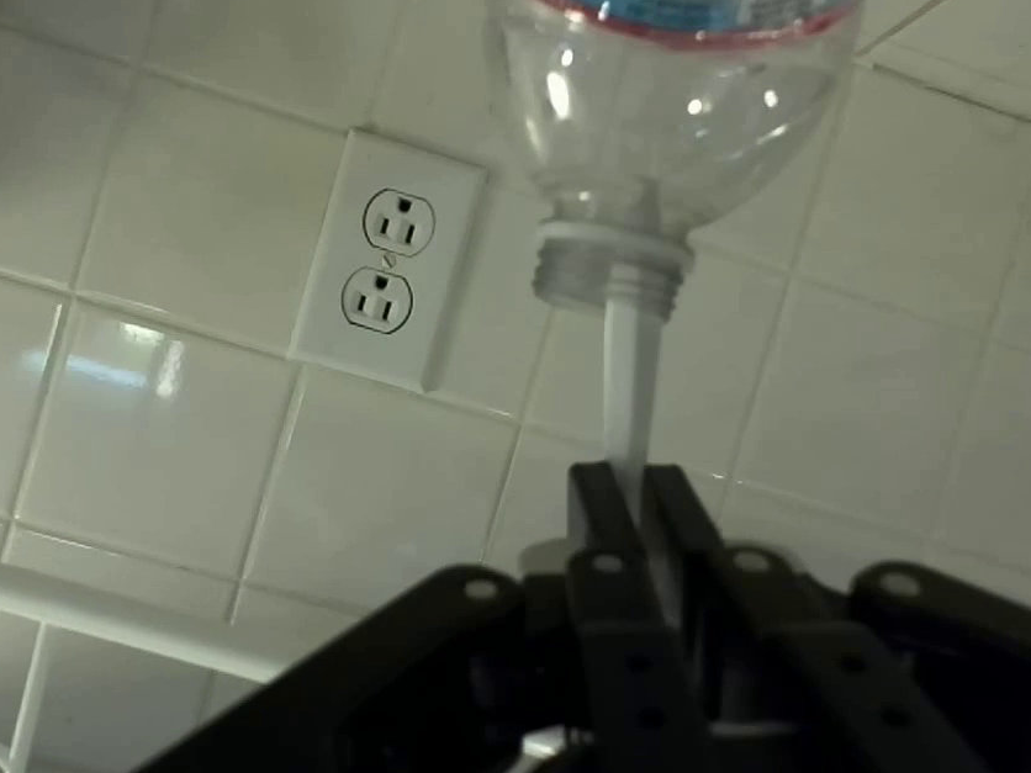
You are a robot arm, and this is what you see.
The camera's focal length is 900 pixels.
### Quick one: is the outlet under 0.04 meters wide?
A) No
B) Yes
A

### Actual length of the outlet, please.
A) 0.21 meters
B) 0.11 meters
B

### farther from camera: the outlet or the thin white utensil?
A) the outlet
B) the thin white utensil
A

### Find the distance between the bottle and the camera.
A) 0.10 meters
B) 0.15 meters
B

